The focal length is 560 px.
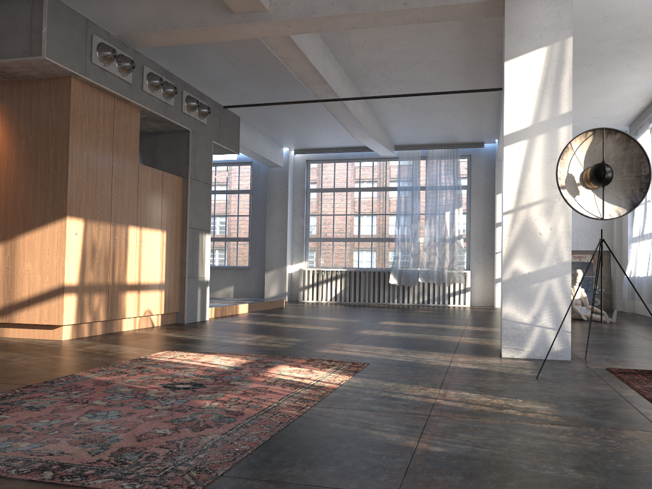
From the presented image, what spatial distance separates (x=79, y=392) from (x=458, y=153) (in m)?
11.8

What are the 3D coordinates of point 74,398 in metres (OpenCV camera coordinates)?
(-1.52, 0.78, 3.12)

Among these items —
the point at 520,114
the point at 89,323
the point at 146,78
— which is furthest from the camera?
the point at 146,78

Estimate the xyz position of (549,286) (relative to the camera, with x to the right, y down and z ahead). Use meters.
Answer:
(1.77, 0.27, 5.00)

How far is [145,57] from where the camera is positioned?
6.86 meters

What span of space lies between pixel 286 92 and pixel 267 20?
4.21 meters

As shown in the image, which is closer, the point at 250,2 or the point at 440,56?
the point at 250,2

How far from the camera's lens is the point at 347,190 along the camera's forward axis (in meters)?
14.7

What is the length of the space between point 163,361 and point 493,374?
2531 millimetres

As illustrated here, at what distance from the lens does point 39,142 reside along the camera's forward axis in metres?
5.85

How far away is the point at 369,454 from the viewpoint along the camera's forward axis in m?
2.26

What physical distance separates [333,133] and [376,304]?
4286 mm

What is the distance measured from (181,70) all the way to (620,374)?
7829 mm

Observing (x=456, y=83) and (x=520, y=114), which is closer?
(x=520, y=114)

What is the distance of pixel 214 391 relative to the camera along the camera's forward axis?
334 cm

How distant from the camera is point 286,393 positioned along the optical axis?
3349 millimetres

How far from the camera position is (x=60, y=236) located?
575cm

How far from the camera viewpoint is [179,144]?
7968 millimetres

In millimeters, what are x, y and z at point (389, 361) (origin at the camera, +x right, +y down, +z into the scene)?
(336, 876, 4728)

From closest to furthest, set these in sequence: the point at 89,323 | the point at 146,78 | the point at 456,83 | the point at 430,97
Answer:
1. the point at 89,323
2. the point at 146,78
3. the point at 456,83
4. the point at 430,97

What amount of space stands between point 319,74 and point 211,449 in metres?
6.46

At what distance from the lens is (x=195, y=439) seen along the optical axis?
94.8 inches

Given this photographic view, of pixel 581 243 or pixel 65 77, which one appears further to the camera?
pixel 581 243
